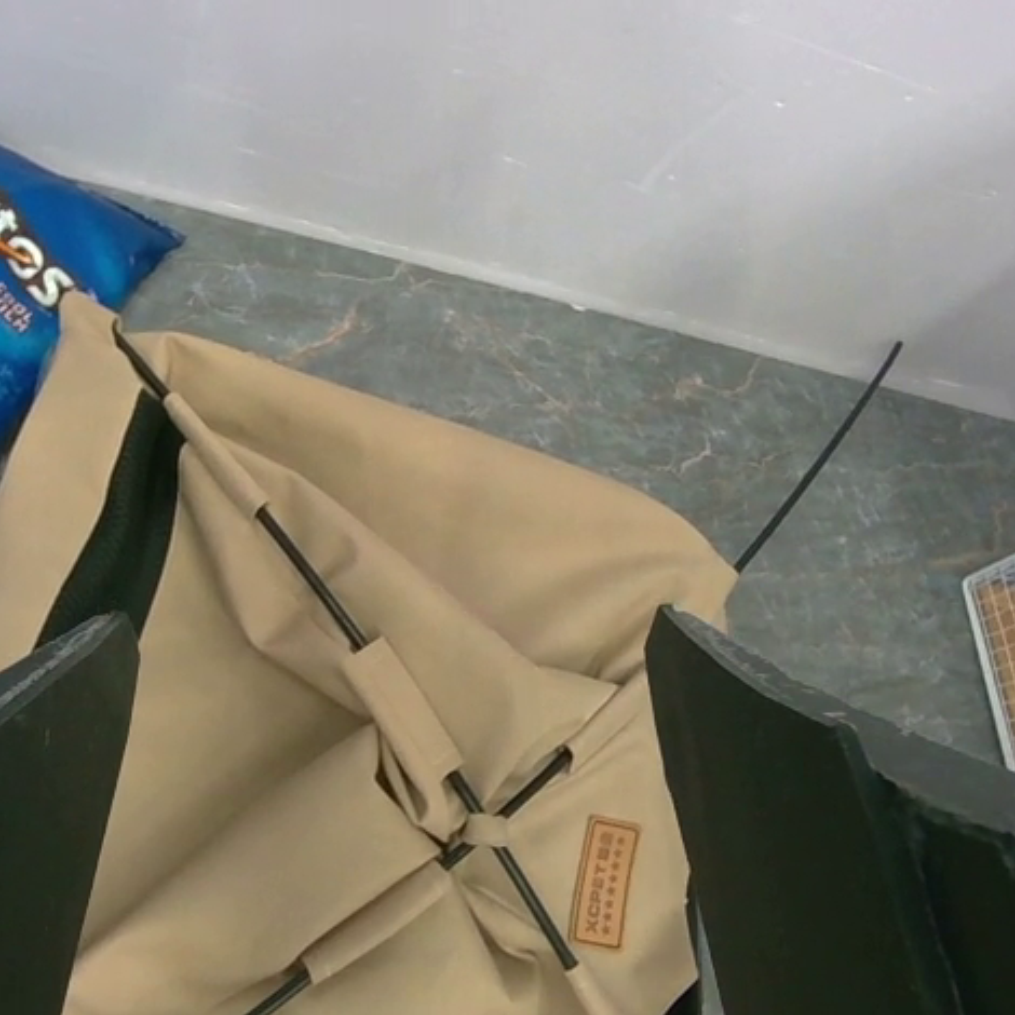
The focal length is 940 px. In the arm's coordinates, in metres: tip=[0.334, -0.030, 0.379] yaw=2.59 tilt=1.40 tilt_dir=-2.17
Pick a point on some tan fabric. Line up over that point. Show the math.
Tan fabric: at (499, 562)
Going straight down, the gripper lands at: (199, 887)
Offset right in the image ~ 0.150 m
Offset up in the image ~ 0.180 m
Image right, in the arm's axes = (cos(yaw), sin(yaw)) = (cos(2.59), sin(2.59)) = (-0.852, 0.524)
Image up, in the arm's axes = (-sin(yaw), cos(yaw)) = (-0.524, -0.852)
Move = offset right * image right + offset up * image up = 0.150 * (-0.852, 0.524) + 0.180 * (-0.524, -0.852) = (-0.222, -0.075) m
Goal = tip + move = (0.334, -0.030) + (-0.222, -0.075) = (0.112, -0.105) m
Length of the move = sqrt((-0.222)**2 + (-0.075)**2) = 0.234 m
Lined up before the move (within 0.02 m)? 0.234 >= 0.02, so no
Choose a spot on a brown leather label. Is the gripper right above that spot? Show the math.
Brown leather label: at (607, 858)
Going straight down, the gripper lands at: (199, 887)
Offset right in the image ~ 0.213 m
Offset up in the image ~ 0.028 m
Image right, in the arm's axes = (cos(yaw), sin(yaw)) = (cos(2.59), sin(2.59)) = (-0.852, 0.524)
Image up, in the arm's axes = (-sin(yaw), cos(yaw)) = (-0.524, -0.852)
Move = offset right * image right + offset up * image up = 0.213 * (-0.852, 0.524) + 0.028 * (-0.524, -0.852) = (-0.196, 0.088) m
Goal = tip + move = (0.334, -0.030) + (-0.196, 0.088) = (0.138, 0.058) m
Length of the move = sqrt((-0.196)**2 + 0.088**2) = 0.215 m
Lined up (within 0.02 m)? 0.215 >= 0.02, so no
